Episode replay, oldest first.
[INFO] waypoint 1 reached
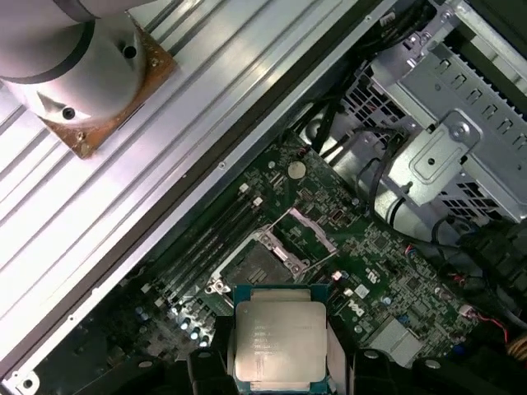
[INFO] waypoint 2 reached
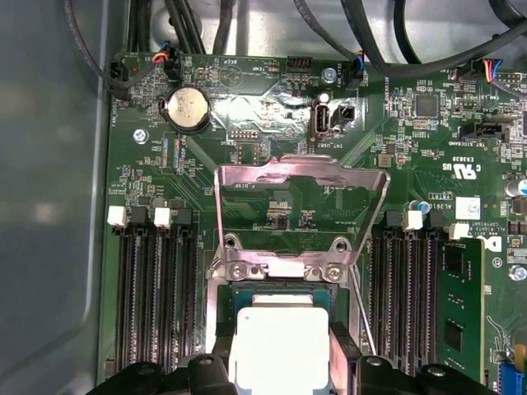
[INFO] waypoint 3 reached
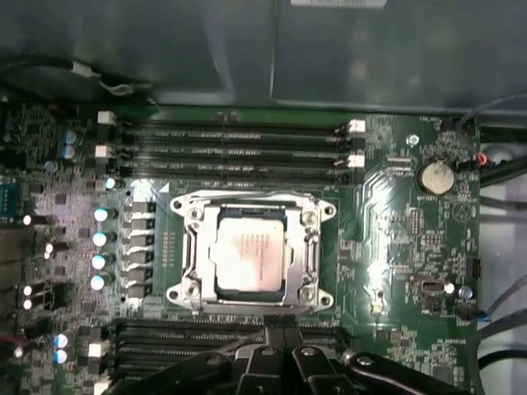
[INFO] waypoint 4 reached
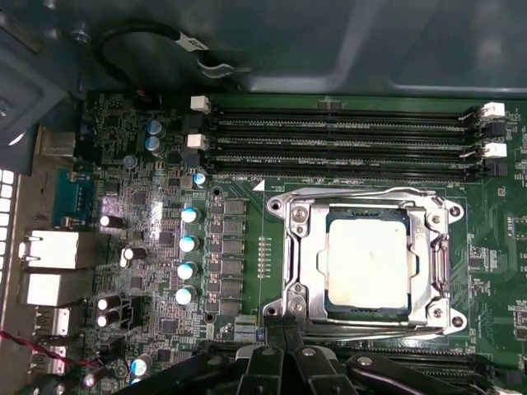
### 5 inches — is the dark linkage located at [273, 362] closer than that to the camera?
Yep.

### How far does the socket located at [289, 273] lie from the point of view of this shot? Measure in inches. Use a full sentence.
The estimated depth of the socket located at [289, 273] from the camera is 6.6 inches.

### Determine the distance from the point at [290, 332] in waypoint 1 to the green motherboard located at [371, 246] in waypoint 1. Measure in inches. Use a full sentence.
A string stretched from the point at [290, 332] in waypoint 1 to the green motherboard located at [371, 246] in waypoint 1 would measure 9.3 inches.

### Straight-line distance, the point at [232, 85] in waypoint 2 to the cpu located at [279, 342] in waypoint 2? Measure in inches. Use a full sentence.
From the point at [232, 85] in waypoint 2 to the cpu located at [279, 342] in waypoint 2 it is 5.0 inches.

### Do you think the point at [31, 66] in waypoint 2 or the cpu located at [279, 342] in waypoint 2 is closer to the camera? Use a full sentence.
Checking the point at [31, 66] in waypoint 2 against the cpu located at [279, 342] in waypoint 2, the one with less depth is the point at [31, 66] in waypoint 2.

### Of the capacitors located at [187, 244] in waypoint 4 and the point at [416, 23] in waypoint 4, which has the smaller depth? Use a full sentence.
Of the capacitors located at [187, 244] in waypoint 4 and the point at [416, 23] in waypoint 4, the lower depth value goes to the point at [416, 23] in waypoint 4.

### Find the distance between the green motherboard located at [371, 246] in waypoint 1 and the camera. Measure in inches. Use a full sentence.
The green motherboard located at [371, 246] in waypoint 1 has a depth from the camera of 14.2 inches.

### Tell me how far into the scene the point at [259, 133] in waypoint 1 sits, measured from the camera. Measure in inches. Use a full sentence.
The point at [259, 133] in waypoint 1 appears at a camera distance of 8.4 inches.

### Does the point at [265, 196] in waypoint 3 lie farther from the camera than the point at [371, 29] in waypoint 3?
Yep.

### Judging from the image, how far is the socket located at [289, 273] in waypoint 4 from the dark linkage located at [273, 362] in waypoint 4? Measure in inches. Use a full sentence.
Going straight from the socket located at [289, 273] in waypoint 4 to the dark linkage located at [273, 362] in waypoint 4 covers 2.7 inches.

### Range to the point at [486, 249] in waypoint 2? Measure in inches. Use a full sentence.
Relative to the camera, the point at [486, 249] in waypoint 2 sits at a depth of 6.6 inches.

